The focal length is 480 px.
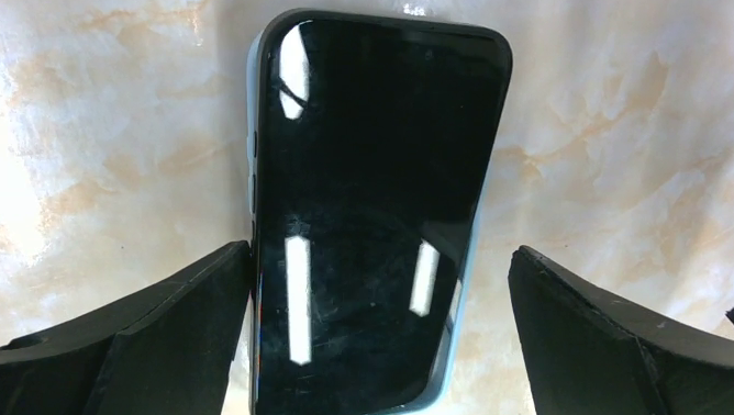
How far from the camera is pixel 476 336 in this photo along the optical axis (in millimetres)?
203

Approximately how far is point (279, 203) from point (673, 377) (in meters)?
0.10

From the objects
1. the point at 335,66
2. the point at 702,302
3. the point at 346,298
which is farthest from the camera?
the point at 702,302

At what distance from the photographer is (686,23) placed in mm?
162

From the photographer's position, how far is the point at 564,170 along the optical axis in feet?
0.58

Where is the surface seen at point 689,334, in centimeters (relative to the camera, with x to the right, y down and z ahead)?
(5.6, 2.2, 8.1)

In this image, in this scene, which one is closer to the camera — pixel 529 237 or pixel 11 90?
pixel 11 90

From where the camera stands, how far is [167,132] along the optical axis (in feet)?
0.46

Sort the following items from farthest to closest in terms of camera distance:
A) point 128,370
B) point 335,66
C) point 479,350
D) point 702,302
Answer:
point 702,302, point 479,350, point 335,66, point 128,370

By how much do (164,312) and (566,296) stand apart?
0.08 meters

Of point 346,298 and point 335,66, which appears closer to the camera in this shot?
point 335,66

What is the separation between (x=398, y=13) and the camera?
0.457ft

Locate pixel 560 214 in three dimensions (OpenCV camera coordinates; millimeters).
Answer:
(76, 3, 185)

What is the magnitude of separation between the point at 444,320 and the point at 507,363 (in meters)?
0.06

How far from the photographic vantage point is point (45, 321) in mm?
155

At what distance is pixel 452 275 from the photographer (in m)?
0.16

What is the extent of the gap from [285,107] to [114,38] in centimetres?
5.2

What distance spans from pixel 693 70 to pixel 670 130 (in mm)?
23

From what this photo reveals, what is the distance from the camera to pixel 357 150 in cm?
12.8

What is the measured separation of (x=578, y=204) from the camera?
185 mm

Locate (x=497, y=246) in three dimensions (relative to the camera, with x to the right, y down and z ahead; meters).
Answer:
(0.051, 0.015, 0.185)

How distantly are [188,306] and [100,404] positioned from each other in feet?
0.11

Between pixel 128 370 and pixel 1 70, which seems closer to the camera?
pixel 128 370
